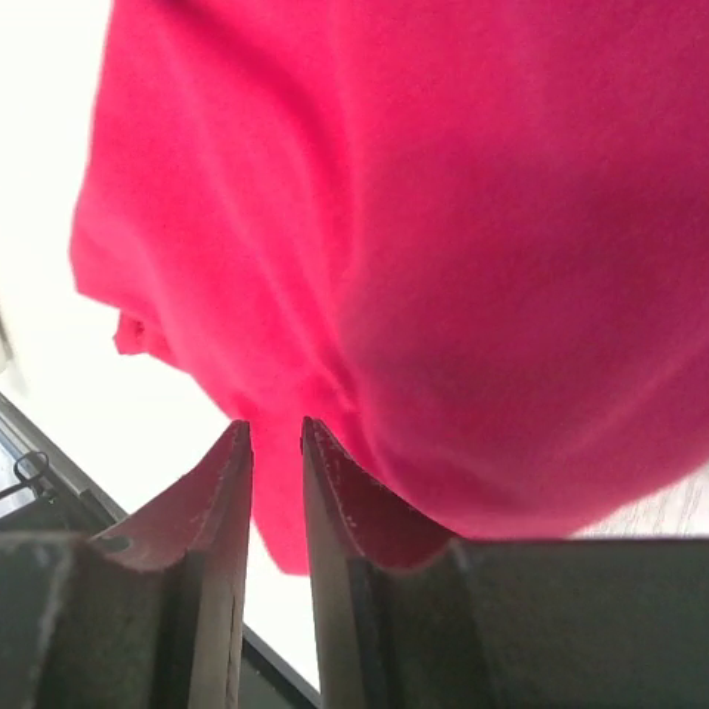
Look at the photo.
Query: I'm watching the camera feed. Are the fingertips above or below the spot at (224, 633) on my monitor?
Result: above
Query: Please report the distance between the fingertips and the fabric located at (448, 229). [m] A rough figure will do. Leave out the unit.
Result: 0.07
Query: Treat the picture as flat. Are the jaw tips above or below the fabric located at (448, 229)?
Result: below
